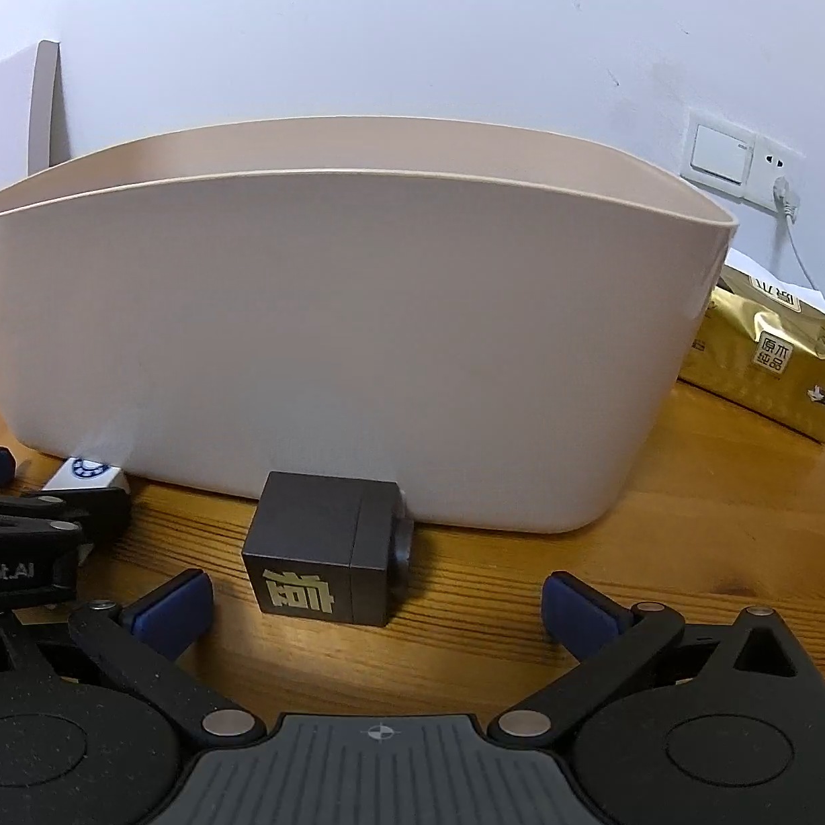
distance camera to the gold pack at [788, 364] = 20.4 cm
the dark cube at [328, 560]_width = 4.5 cm
